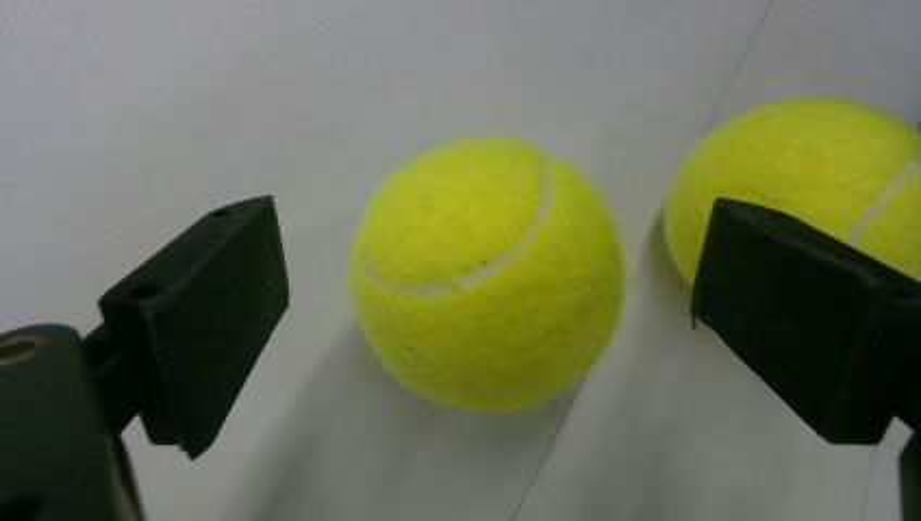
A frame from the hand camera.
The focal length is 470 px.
Would a 0.1 m slot accommodate the tennis ball at pixel <487, 261> widthwise? Return a boolean.
=> true
How far off is the tennis ball at pixel <487, 261> from whoever took this picture, in metres? Use a full sentence.
=> The camera's distance to the tennis ball at pixel <487, 261> comes out to 0.089 m.
